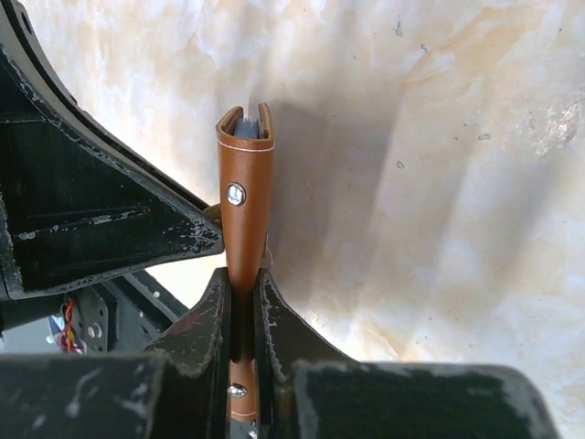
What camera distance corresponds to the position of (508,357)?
0.137 m

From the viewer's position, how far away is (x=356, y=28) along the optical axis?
14.8 cm

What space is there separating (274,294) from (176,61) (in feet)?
0.526

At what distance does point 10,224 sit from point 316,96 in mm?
122

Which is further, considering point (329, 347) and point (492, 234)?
point (492, 234)

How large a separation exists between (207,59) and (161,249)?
10.4cm

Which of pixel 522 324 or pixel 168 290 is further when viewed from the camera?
pixel 168 290

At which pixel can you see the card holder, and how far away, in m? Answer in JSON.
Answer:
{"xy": [245, 192], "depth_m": 0.109}

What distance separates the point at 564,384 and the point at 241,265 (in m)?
0.106

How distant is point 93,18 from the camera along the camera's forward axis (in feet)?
0.856

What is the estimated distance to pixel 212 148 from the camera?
0.209 metres

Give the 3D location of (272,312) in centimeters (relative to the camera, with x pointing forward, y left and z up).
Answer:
(9.8, 0.5, -2.3)

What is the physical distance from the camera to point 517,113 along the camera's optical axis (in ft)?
0.402

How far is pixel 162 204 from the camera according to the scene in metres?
0.150

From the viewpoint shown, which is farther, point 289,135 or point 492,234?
point 289,135

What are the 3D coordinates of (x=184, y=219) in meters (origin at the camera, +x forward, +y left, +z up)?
(0.156, 0.044, 0.000)

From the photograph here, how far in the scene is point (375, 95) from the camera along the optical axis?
5.85 inches

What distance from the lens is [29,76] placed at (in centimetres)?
11.0
